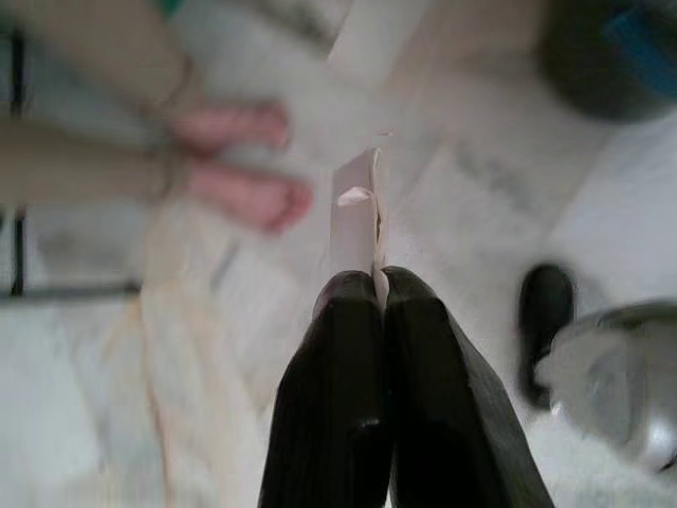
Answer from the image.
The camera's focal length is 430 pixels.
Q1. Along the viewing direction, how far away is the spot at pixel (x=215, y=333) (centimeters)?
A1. About 71.3 centimeters

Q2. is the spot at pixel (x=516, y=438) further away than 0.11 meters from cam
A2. No

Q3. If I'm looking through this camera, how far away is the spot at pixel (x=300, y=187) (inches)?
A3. About 26.1 inches

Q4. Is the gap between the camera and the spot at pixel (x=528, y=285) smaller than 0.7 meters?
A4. Yes

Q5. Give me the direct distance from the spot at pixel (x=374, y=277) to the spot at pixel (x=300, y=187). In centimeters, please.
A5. About 58.6 centimeters

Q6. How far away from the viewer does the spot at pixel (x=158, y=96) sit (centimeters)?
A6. About 52.6 centimeters

